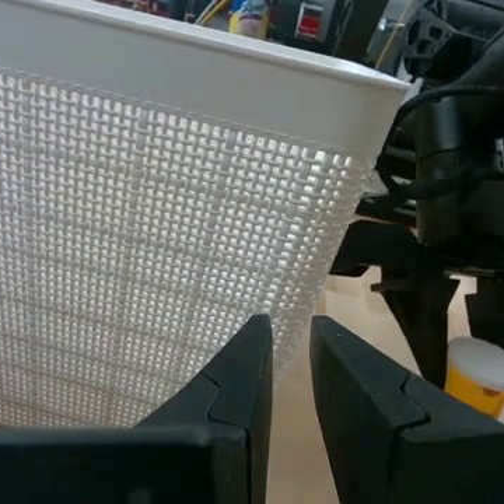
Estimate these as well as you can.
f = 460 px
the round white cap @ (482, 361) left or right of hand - right
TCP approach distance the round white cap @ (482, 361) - 6 in
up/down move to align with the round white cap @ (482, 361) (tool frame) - down by 4 in
